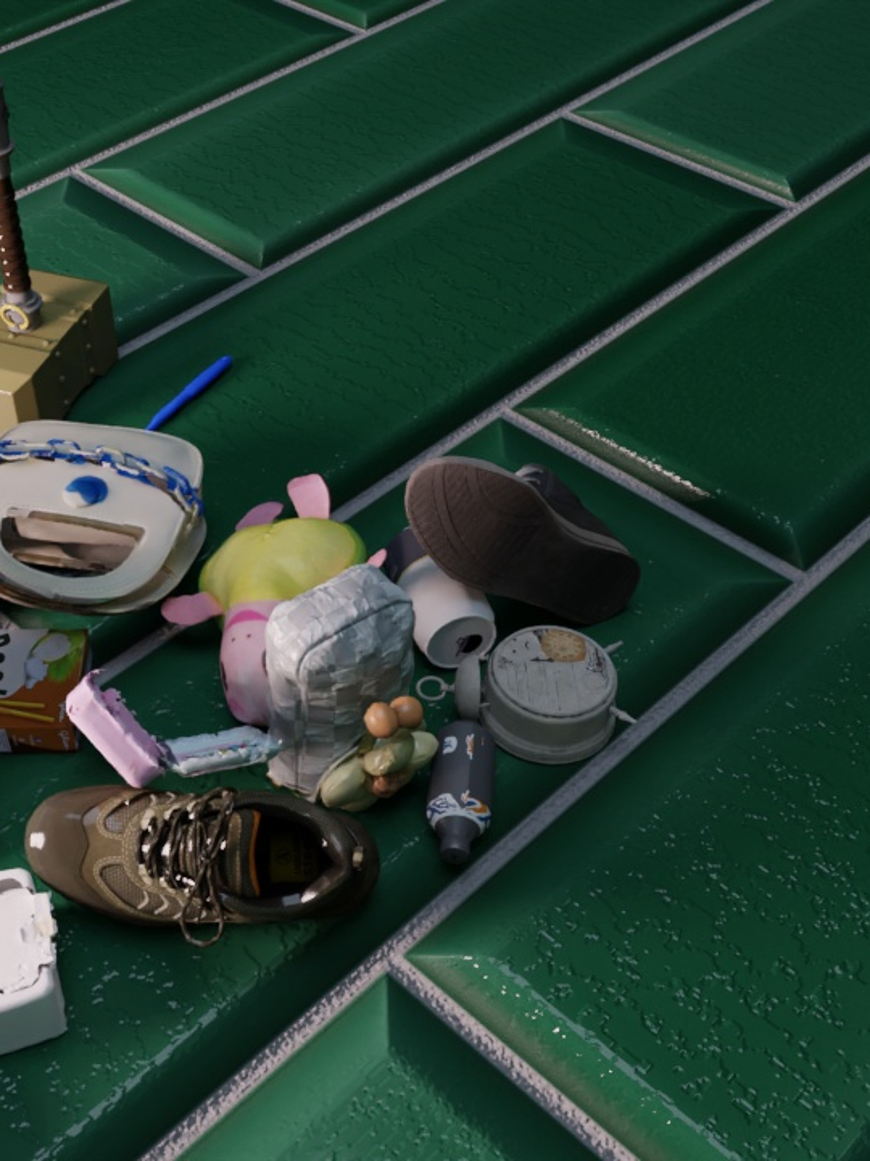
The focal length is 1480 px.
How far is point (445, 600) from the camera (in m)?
1.14
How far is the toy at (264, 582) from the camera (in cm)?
117.0
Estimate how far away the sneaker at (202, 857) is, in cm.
94.7
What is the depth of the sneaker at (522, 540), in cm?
116.2
